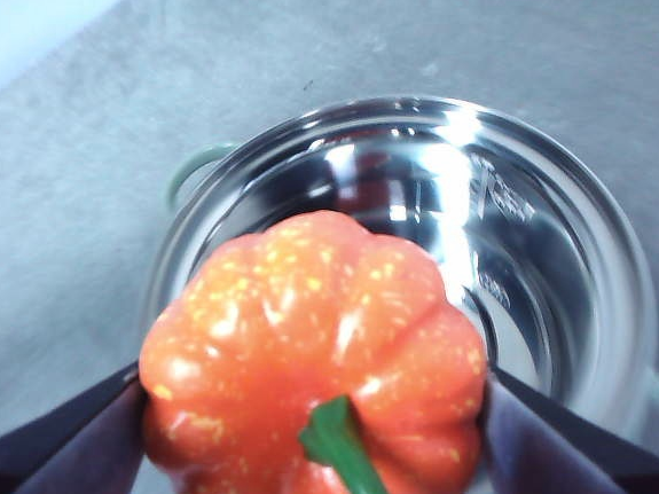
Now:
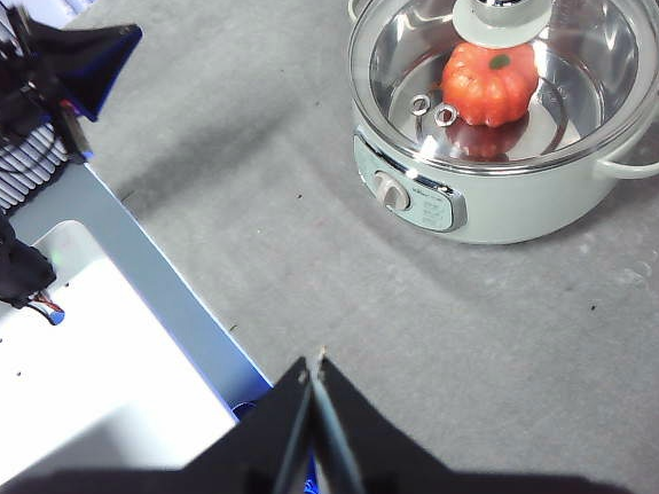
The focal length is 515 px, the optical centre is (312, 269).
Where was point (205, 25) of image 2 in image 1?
[30, 189]
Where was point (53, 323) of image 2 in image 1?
out of view
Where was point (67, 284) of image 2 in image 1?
out of view
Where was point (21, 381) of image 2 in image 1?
out of view
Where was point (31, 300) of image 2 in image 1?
out of view
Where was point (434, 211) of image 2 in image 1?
out of view
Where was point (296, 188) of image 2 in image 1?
hidden
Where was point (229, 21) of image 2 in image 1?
[61, 182]
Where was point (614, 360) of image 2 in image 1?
out of view
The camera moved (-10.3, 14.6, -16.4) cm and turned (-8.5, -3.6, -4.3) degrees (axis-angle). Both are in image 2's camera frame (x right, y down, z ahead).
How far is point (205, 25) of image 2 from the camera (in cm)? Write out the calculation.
In image 1: (30, 189)
Lens distortion: small
Corrected for the turn = (30, 189) rotated by (8.5, 3.6, 4.3) degrees = (71, 92)
Shift in x = 71 − 205 = -134 px
Pixels from centre = 71 − 312 = -241 px
Depth = (focal length × move right − pixels from centre × move ahead) / shift = (515 × (-10.3) − (-241) × (-16.4)) / (-134) = (-5304.5 − 3952.4) / (-134) = -9256.9 / (-134) = 69.1 cm
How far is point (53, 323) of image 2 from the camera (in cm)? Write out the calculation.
In image 1: out of view, so can't triangulate
Depth by eye ≈ 55.6 cm
